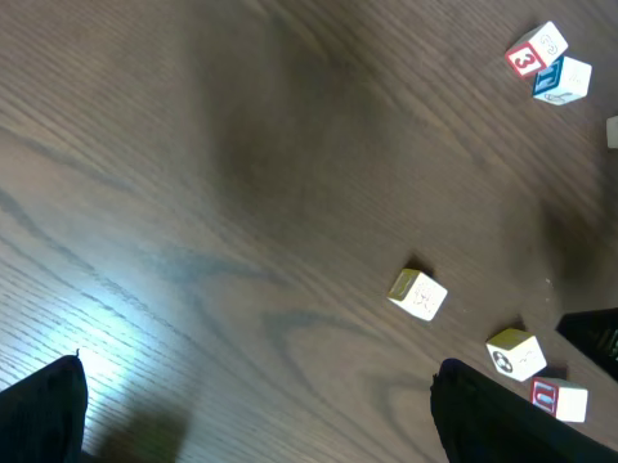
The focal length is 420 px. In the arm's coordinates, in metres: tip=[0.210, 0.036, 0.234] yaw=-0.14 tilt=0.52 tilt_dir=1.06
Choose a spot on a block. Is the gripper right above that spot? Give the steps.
Block: at (513, 347)
Where the gripper would land: (196, 280)
Error right in the image ≈ 0.271 m
Error up in the image ≈ -0.058 m
Image right, in the arm's axes = (cos(yaw), sin(yaw)) = (cos(-0.14), sin(-0.14)) = (0.990, -0.140)
Image up, in the arm's axes = (-sin(yaw), cos(yaw)) = (0.140, 0.990)
Move = error right × image right + error up × image up = 0.271 × (0.990, -0.140) + (-0.058) × (0.140, 0.990) = (0.260, -0.095) m
Goal = tip + move = (0.210, 0.036) + (0.260, -0.095) = (0.470, -0.059) m
Length of the move = √(0.260² + (-0.095)²) = 0.277 m
Lined up (within 0.02 m)? 0.277 ≥ 0.02, so no
